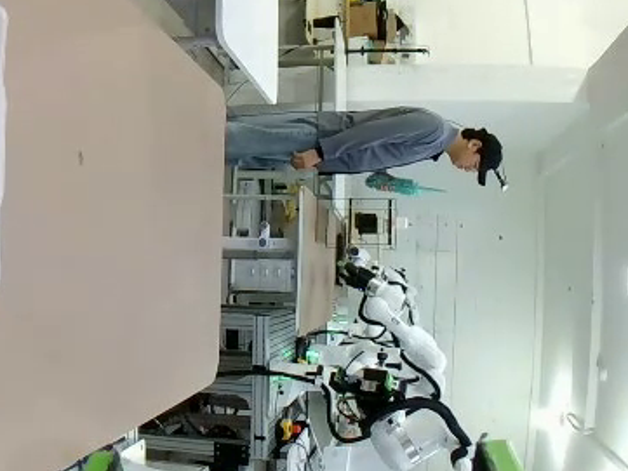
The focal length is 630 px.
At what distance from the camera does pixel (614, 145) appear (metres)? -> It's roughly 3.723 m from the lens.
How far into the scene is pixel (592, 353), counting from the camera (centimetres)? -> Its depth is about 371.2 cm.
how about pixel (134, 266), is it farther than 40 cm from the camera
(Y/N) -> Y.
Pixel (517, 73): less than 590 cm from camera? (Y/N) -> Y.
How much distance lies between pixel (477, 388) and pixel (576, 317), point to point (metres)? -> That's roughly 0.958 m.
